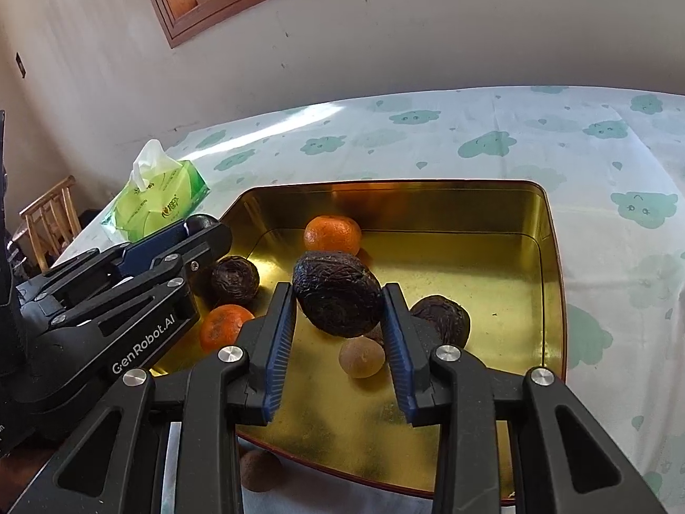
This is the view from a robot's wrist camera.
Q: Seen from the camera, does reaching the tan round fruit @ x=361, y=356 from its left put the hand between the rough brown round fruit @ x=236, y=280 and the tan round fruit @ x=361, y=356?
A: yes
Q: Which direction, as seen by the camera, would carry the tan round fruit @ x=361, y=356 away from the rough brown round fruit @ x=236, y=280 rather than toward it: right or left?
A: right
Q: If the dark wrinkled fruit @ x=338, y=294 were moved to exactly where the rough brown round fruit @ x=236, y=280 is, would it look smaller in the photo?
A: yes
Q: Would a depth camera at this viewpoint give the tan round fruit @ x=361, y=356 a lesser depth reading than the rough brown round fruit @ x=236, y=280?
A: yes
